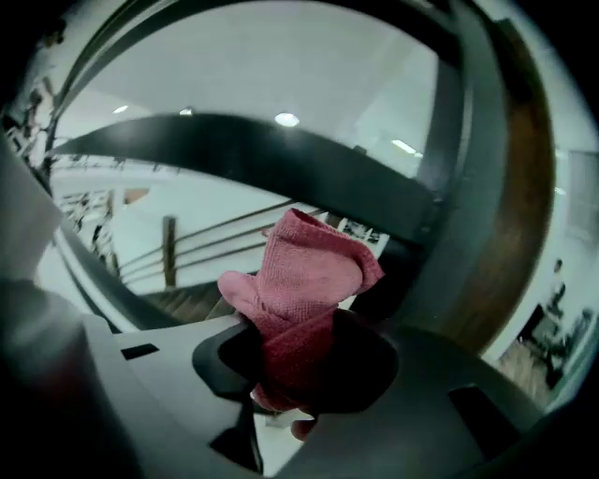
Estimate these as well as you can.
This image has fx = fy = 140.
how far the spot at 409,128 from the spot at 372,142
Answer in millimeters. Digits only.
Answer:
971
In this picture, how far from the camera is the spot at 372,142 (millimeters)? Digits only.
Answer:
2277
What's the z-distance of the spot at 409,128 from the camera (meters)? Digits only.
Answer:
2.037
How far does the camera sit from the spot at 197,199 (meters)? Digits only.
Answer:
1.639
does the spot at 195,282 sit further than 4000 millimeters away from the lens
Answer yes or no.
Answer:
no
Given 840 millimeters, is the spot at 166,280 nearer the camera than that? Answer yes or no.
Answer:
no
